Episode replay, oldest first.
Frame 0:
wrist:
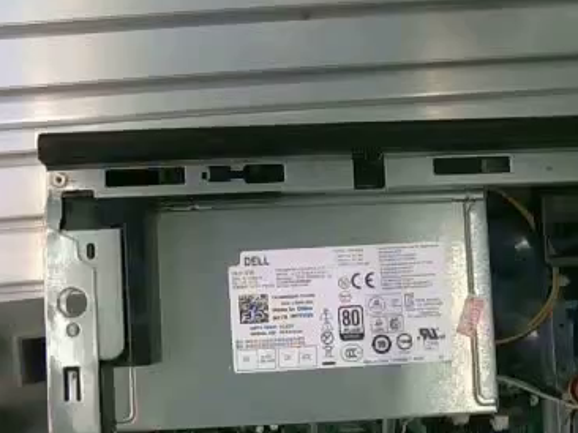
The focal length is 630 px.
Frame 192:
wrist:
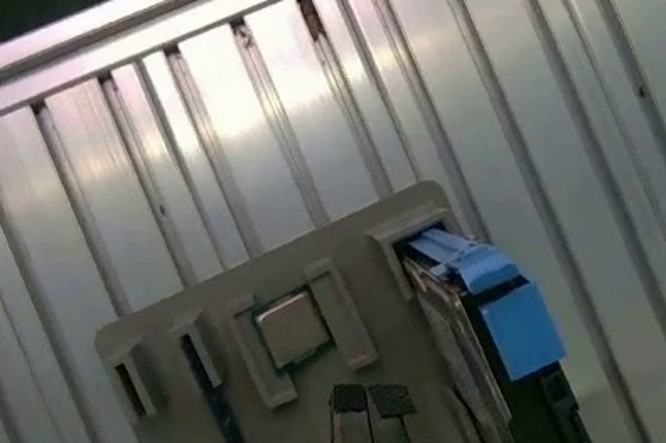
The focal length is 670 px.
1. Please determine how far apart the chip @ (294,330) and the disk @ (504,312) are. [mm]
162 mm
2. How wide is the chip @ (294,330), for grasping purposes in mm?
31 mm
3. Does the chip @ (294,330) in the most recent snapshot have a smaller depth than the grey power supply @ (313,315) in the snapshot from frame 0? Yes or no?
No
